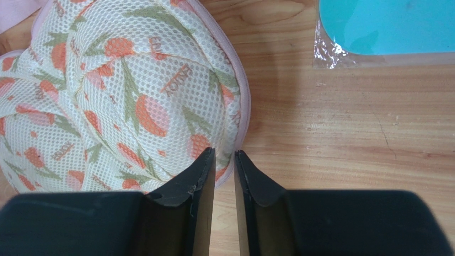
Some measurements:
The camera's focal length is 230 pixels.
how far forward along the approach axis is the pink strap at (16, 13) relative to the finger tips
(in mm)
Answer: 136
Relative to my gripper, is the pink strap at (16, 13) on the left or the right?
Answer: left
